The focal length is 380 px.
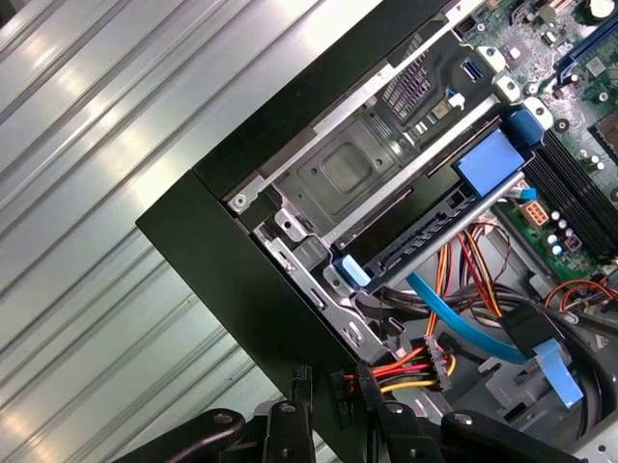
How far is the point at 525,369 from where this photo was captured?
28.2 cm

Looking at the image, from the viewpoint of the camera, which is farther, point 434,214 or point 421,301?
point 421,301

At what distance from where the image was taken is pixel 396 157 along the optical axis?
329 mm

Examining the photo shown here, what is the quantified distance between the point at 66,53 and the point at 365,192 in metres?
0.293

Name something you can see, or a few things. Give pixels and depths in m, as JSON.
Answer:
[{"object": "disk", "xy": [414, 238], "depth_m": 0.185}]

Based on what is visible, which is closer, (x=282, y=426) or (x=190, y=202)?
(x=282, y=426)

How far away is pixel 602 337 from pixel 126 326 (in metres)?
0.388

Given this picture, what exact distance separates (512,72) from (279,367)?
29.9 cm

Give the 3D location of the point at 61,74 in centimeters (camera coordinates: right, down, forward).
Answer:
(-22.1, -14.4, 33.7)

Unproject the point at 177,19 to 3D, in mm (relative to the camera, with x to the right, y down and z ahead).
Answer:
(-116, -192, 334)

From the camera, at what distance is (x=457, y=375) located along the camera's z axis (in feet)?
1.103

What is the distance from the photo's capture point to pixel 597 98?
309mm

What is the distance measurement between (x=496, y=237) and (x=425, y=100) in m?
0.147

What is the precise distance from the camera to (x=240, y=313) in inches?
6.64

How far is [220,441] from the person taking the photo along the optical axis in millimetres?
96

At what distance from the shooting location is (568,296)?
12.54 inches

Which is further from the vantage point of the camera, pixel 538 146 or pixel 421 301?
pixel 421 301

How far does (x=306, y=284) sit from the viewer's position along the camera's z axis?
6.77 inches
